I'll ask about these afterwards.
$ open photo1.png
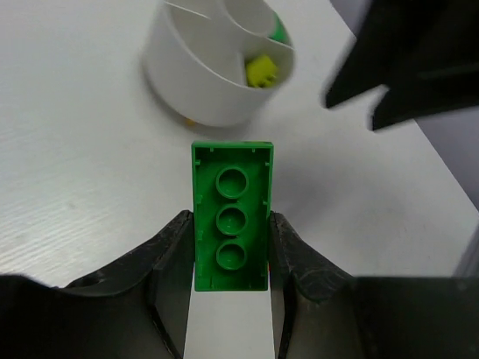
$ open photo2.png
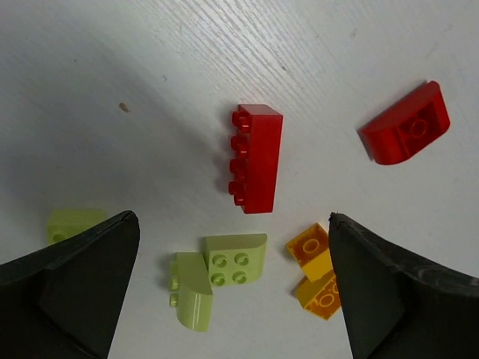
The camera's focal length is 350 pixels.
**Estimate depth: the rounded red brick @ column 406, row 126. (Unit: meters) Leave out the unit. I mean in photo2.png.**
0.237

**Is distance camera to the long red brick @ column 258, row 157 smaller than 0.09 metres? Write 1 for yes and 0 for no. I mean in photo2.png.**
0

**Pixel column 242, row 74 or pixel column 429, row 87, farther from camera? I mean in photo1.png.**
pixel column 242, row 74

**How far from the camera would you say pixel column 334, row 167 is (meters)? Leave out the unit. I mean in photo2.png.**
0.258

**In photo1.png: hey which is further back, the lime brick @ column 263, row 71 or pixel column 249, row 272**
lime brick @ column 263, row 71

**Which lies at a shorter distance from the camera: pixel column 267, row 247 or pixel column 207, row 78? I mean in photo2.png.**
pixel column 207, row 78

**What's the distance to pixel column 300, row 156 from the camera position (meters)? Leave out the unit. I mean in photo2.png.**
0.247

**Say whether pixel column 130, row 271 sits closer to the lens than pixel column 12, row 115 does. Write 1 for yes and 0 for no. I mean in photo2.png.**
1

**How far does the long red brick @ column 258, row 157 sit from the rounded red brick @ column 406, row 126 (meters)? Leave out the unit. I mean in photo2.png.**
0.113

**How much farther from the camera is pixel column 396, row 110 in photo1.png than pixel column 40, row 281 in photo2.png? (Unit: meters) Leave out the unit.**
0.113

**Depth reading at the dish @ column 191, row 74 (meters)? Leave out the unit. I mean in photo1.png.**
0.313

